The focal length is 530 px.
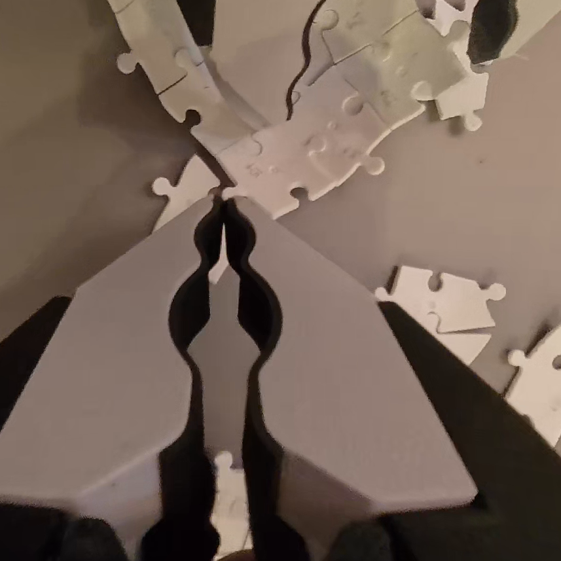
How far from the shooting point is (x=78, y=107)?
157 mm

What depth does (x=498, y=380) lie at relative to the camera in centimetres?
19.3

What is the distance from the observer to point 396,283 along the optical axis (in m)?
0.181

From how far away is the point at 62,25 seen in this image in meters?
0.155

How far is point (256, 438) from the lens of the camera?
7.6 centimetres

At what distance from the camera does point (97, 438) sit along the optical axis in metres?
0.069

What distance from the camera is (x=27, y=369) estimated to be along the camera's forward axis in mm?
77

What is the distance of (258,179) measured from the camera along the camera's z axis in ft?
0.549

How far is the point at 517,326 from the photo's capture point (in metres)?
0.194

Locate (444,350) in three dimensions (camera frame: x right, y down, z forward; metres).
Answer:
(0.026, 0.011, 0.089)
